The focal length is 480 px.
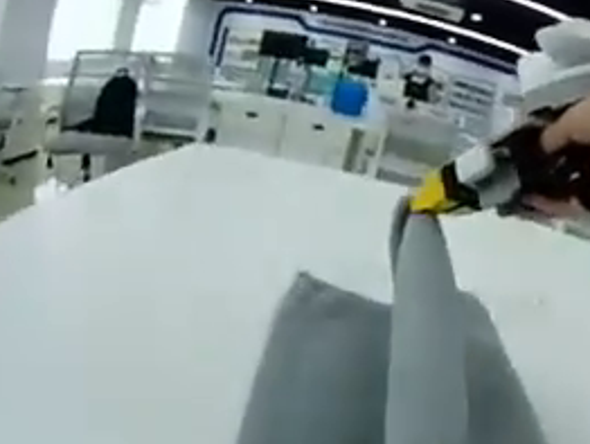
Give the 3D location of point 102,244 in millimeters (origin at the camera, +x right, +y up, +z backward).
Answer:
(-213, -14, -498)

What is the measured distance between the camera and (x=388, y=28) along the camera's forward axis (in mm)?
5936

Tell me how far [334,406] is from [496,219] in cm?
84.9

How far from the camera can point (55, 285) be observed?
399 mm

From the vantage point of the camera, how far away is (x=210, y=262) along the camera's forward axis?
0.496m

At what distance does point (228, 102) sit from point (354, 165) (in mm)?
872

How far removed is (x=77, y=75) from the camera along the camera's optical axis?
8.714ft

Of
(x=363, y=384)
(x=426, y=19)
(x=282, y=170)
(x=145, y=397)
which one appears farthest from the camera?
(x=426, y=19)

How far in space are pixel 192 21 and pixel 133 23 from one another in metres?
1.168

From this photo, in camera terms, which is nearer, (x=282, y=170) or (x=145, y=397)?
(x=145, y=397)

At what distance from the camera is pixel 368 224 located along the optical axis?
74.3 centimetres

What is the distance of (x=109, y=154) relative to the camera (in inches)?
97.35

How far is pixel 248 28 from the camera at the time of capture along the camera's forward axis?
6351 mm

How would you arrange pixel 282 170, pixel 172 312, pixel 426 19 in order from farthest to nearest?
1. pixel 426 19
2. pixel 282 170
3. pixel 172 312

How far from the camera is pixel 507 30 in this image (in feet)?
18.141

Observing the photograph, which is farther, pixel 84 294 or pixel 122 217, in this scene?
pixel 122 217

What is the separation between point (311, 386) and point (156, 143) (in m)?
2.665

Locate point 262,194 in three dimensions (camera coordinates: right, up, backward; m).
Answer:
(-0.055, 0.045, -0.793)

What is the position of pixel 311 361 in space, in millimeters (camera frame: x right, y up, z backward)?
(11, -103, -345)

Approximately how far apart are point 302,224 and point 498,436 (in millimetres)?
440

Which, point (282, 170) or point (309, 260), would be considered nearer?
point (309, 260)

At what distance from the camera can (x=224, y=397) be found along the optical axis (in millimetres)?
292

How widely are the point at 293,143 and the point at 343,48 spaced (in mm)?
3692
